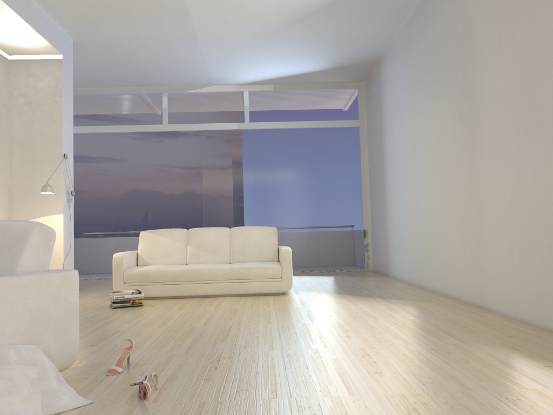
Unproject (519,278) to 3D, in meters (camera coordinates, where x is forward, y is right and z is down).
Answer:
(3.78, 1.92, 0.56)

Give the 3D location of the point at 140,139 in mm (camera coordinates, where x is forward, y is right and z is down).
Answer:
(13995, -3985, -1996)

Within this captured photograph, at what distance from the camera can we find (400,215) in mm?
7000

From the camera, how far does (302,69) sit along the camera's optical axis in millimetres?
8314

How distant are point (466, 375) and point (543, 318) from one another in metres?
1.44

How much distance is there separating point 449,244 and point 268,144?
4653 millimetres

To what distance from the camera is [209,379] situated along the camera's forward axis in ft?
8.11

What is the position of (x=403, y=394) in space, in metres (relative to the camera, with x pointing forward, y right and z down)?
(2.16, 0.57, 0.84)

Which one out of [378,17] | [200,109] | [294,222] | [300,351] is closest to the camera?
[300,351]

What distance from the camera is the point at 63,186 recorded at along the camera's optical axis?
635 centimetres

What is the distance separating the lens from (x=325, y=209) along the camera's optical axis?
29.7ft

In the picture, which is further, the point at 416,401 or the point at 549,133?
the point at 549,133

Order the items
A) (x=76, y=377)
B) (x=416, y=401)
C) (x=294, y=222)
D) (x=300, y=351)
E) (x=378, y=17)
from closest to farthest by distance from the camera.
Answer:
1. (x=416, y=401)
2. (x=76, y=377)
3. (x=300, y=351)
4. (x=378, y=17)
5. (x=294, y=222)

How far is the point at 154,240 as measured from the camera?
6.39m

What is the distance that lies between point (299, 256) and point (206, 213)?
6.34 ft

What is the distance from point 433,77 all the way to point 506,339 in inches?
133

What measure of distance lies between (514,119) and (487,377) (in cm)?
227

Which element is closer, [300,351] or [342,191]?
[300,351]

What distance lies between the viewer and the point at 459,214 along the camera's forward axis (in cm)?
490

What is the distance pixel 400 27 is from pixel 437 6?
1413 millimetres

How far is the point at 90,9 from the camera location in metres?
5.93

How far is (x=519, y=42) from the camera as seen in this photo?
12.1ft

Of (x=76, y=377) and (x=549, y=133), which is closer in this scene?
(x=76, y=377)
